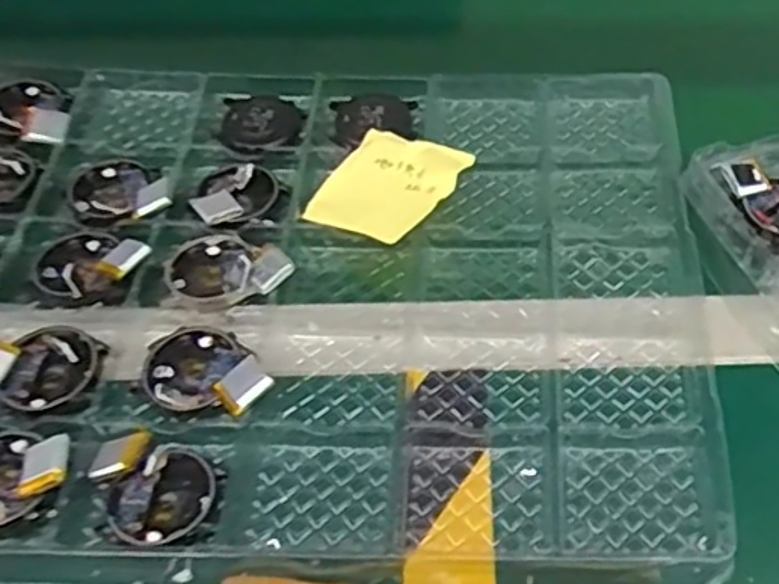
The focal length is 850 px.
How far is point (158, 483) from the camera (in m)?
0.361
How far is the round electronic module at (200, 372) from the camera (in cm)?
40.1
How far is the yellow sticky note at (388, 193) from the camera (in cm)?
47.1
